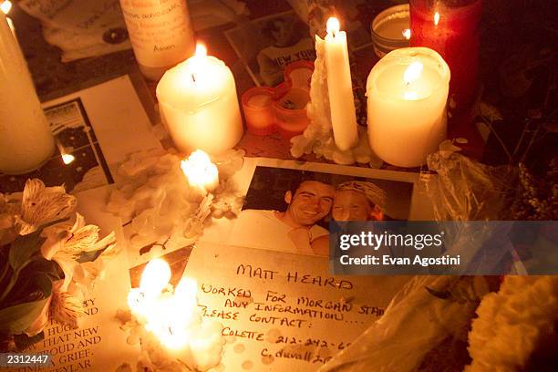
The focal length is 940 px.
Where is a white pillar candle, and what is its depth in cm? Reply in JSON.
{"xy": [340, 87], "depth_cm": 90.7}
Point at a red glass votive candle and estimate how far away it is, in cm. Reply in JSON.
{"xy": [291, 109], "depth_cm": 98.2}
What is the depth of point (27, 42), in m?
1.146
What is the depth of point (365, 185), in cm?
92.8
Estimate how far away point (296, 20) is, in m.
1.106
